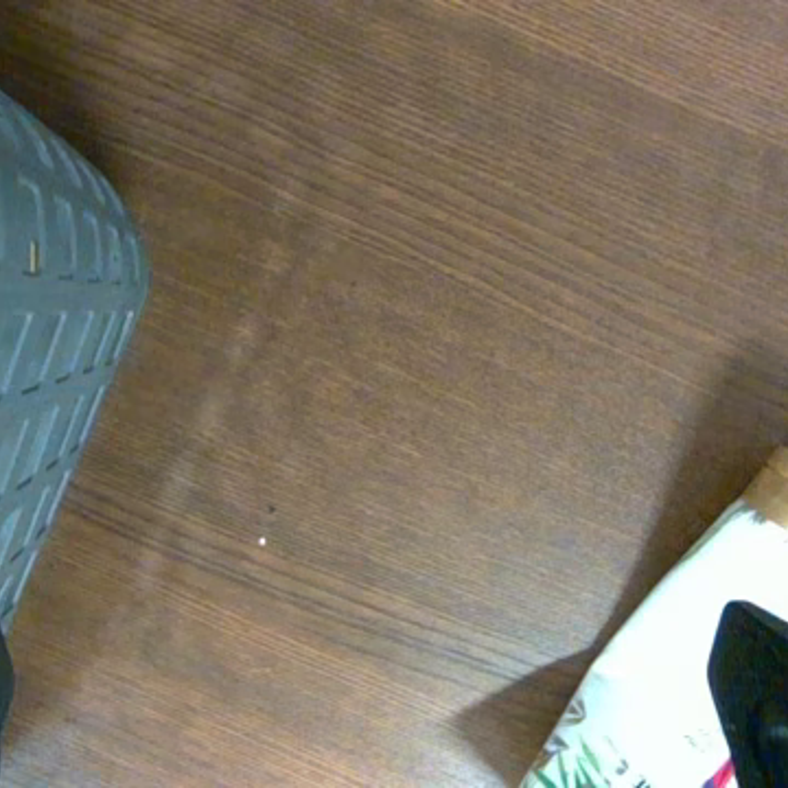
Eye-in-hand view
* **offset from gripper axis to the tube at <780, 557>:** 15.8 centimetres to the right, then 10.1 centimetres down.
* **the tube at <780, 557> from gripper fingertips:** 23.6 centimetres.
